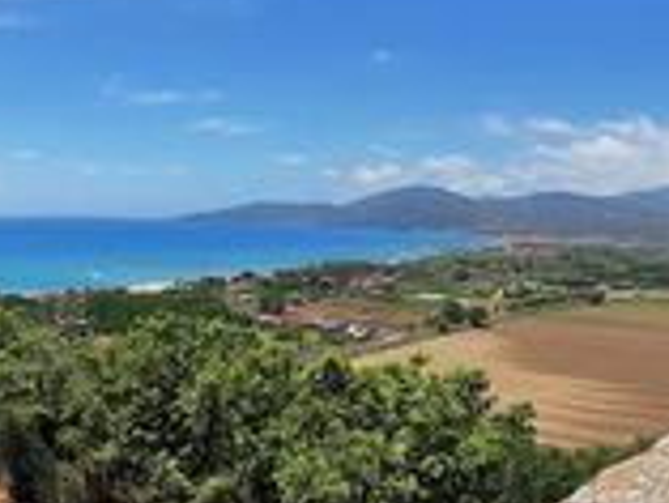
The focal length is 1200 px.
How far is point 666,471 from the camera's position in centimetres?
451

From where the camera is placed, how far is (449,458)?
2018 centimetres

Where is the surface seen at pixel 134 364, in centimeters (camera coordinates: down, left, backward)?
(206, 370, -2158)

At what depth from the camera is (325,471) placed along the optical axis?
19332 mm

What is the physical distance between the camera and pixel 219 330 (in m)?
24.0

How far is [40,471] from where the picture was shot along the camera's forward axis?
2201 cm

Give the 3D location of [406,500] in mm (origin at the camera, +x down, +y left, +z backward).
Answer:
(3968, -1010, -19643)

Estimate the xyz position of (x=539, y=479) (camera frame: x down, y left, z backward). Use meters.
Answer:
(3.96, -3.33, -21.92)

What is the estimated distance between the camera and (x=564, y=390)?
6022 cm

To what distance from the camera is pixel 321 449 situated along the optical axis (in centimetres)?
2014

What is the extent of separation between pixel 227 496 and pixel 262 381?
8.57 ft

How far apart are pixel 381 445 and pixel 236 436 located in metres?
2.50

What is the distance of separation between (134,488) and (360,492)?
401 centimetres

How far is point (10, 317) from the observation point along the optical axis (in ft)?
88.1

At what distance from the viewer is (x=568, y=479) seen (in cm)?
2281
